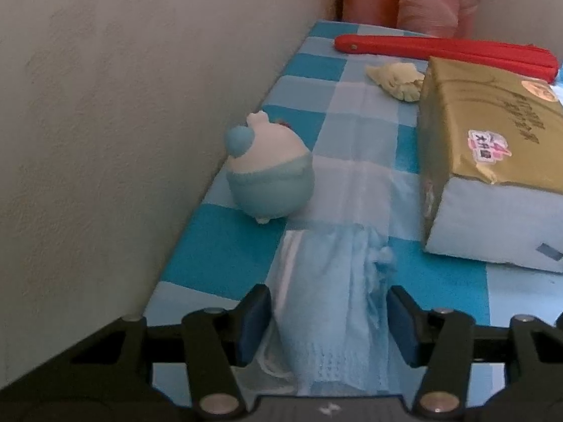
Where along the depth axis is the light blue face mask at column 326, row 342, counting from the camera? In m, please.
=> approx. 0.116m
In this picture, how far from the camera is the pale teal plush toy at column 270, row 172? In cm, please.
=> approx. 17.7cm
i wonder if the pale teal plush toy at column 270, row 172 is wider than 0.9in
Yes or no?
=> yes
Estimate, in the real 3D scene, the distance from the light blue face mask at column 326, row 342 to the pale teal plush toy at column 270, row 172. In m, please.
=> approx. 0.090m
